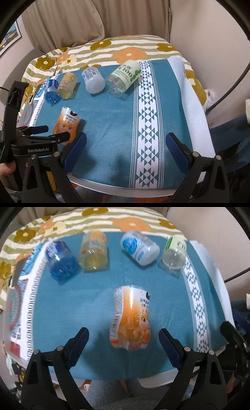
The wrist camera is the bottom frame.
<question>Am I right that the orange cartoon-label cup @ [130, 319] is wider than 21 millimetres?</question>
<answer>yes</answer>
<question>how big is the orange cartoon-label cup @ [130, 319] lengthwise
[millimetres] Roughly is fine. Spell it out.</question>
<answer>eighty-five millimetres</answer>
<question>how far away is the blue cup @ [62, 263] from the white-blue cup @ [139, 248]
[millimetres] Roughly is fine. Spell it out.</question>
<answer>one hundred fifty-five millimetres</answer>
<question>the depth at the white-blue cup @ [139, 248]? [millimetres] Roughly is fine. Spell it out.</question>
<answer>one hundred sixty-eight millimetres</answer>
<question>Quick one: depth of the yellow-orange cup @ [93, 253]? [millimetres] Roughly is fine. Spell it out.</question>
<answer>one hundred fifty-four millimetres</answer>
